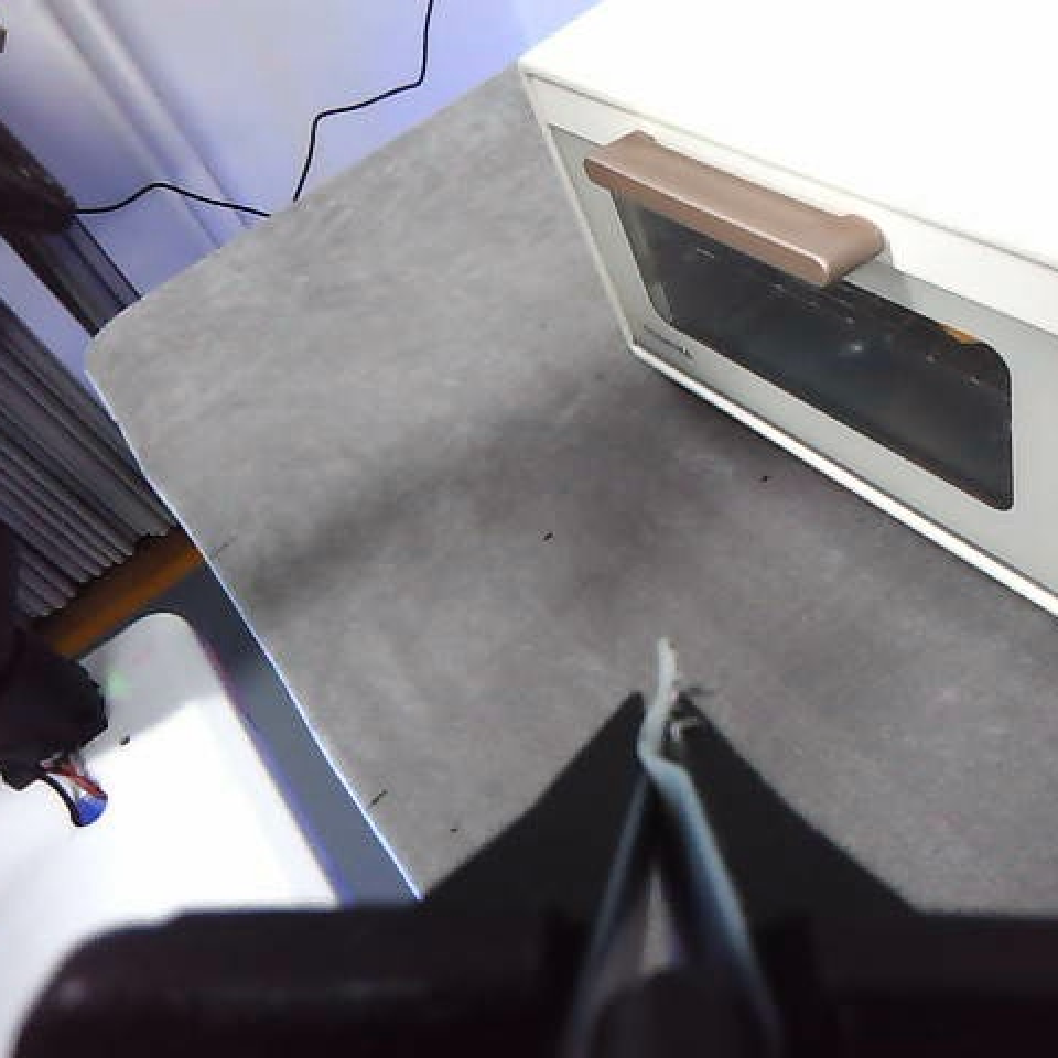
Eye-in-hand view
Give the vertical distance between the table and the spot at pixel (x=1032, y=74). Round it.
21 centimetres
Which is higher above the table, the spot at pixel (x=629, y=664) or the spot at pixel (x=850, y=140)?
The spot at pixel (x=850, y=140)
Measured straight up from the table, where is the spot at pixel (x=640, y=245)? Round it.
12 centimetres
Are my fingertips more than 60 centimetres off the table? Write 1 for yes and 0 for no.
0
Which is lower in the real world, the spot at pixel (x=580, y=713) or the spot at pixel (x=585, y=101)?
The spot at pixel (x=580, y=713)
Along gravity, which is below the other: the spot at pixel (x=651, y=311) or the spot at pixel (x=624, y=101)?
The spot at pixel (x=651, y=311)
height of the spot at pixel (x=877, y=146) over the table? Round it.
21 centimetres
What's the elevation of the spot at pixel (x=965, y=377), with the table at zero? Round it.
13 centimetres
